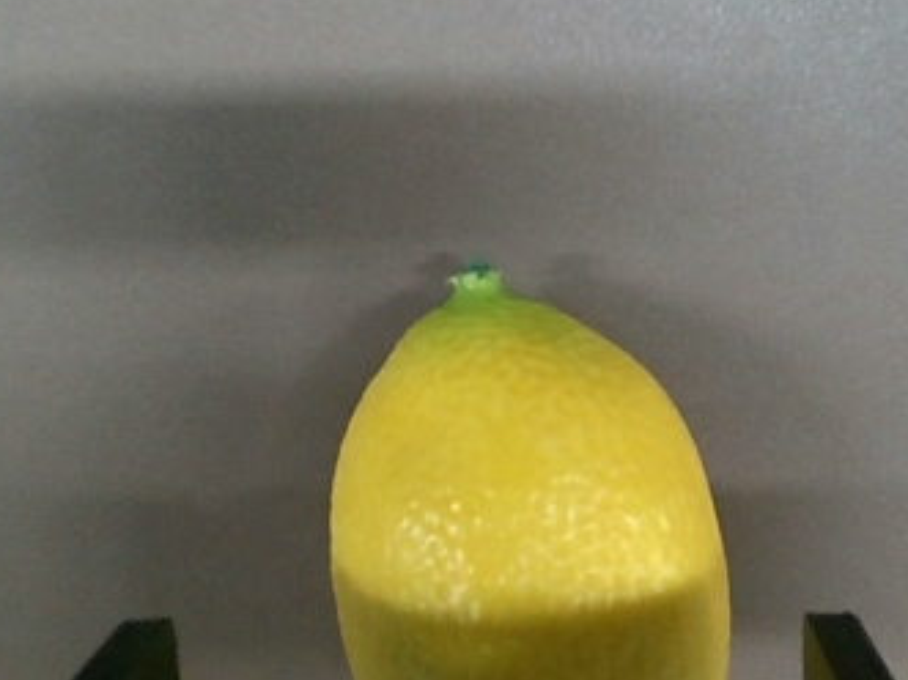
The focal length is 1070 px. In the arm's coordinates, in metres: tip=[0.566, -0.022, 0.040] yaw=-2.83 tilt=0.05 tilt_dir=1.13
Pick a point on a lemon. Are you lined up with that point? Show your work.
Lemon: pixel (530, 568)
Spot straight below the gripper: (493, 631)
Gap right in the image: about 0.008 m
Gap up in the image: about 0.021 m
Image right, in the arm's axes = (cos(yaw), sin(yaw)) = (cos(-2.83), sin(-2.83)) = (-0.952, -0.307)
Image up, in the arm's axes = (-sin(yaw), cos(yaw)) = (0.307, -0.952)
Move = gap right * image right + gap up * image up = 0.008 * (-0.952, -0.307) + 0.021 * (0.307, -0.952) = (-0.001, -0.022) m
Target = tip + move = (0.566, -0.022) + (-0.001, -0.022) = (0.565, -0.044) m
Length of the move = sqrt((-0.001)^2 + (-0.022)^2) = 0.022 m
Lined up (within 0.02 m)? 0.022 >= 0.02, so no
